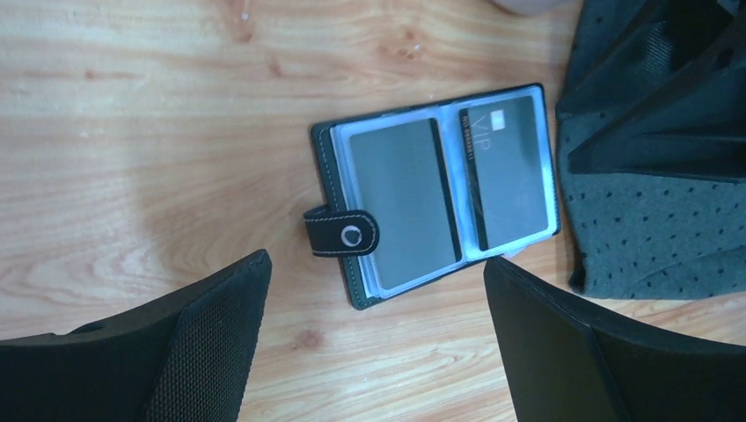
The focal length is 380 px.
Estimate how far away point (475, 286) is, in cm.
24.8
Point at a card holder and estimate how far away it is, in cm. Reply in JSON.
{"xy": [436, 170], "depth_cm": 21.4}
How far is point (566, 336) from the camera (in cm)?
8.3
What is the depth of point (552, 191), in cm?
24.5
